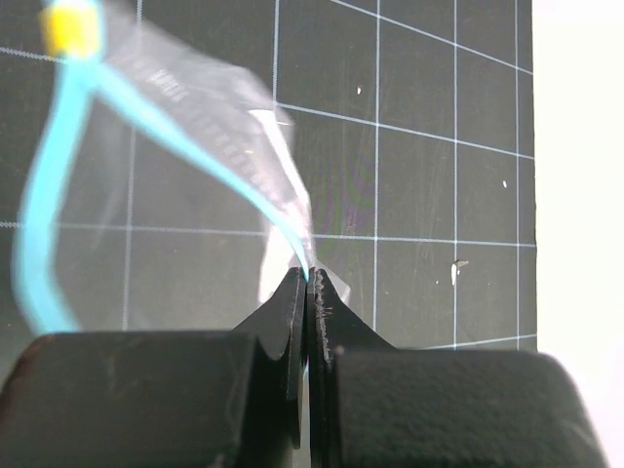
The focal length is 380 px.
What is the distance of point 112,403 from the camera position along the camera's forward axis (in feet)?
0.10

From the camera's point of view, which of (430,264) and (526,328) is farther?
(526,328)

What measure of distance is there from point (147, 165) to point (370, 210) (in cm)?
19.2

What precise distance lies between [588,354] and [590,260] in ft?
0.36

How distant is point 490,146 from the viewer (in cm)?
43.5

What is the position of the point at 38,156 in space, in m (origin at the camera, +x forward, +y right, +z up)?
(0.239, -0.174, 0.049)

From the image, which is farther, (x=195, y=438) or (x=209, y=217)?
(x=209, y=217)

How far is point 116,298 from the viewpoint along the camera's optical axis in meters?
0.26

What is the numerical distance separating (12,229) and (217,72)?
0.18m

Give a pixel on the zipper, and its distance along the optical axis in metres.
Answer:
(147, 108), 0.271 metres

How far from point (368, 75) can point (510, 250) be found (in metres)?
0.26

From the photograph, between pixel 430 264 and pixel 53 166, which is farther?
pixel 430 264

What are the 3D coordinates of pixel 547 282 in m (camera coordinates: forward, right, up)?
(0.464, 0.287, -0.060)

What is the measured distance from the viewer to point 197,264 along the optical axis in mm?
282

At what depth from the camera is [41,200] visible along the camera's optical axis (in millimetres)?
239

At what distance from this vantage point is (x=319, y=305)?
104 millimetres

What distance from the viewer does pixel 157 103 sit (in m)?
0.27

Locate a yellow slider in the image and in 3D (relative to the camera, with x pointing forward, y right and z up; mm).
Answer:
(71, 27), at (251, -161, 137)

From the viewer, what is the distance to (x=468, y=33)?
425mm
